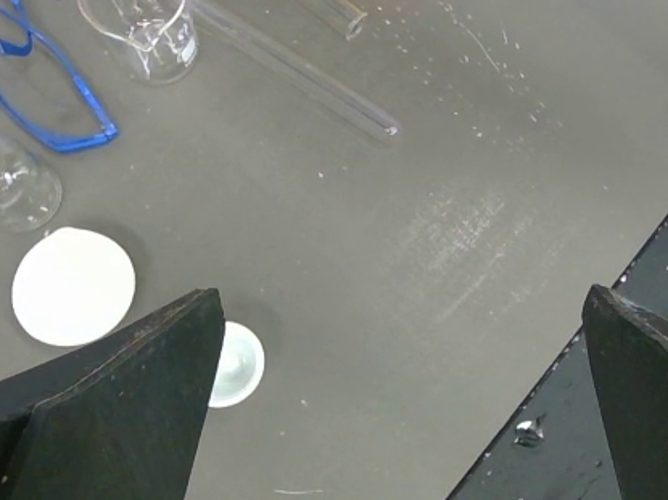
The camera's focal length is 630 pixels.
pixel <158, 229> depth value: 39.9 cm
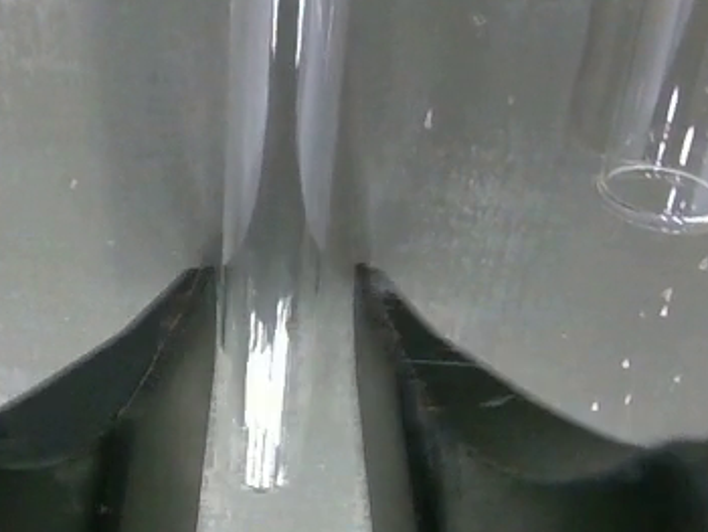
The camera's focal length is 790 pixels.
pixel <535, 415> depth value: 8.3 cm
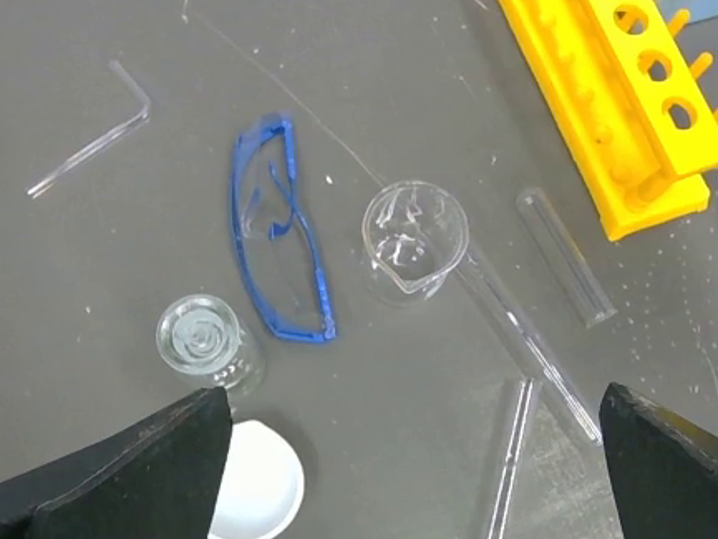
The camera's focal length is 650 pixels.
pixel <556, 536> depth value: 36.9 cm
